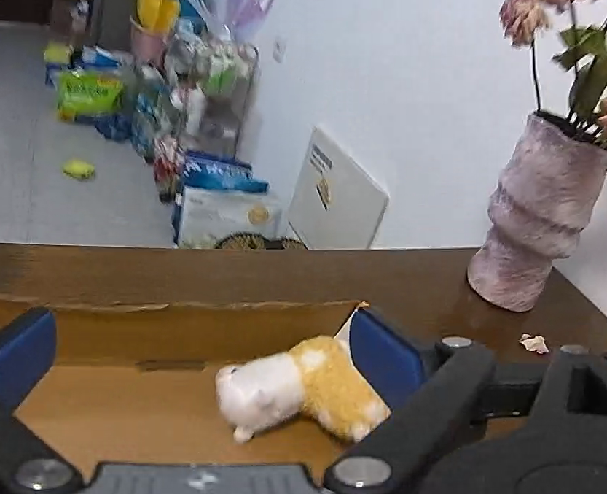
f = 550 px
How much farther off is the spot at (145, 157) than the spot at (357, 433)? Answer: Approximately 2.00 m.
Report the point-to-point distance between the spot at (129, 112) and the spot at (433, 9). Answer: Roughly 1.81 m in a straight line.
The spot at (73, 224) is how far from the camera? Answer: 1.84 m, roughly.
Camera-to-spot at (129, 112) range? Answer: The spot at (129, 112) sits about 2.52 m away.
What's the range from the camera to the spot at (372, 246)? Answer: It's roughly 1.35 m from the lens.
How far does the camera sit from the spot at (433, 9)? Answer: Close to 1.14 m.
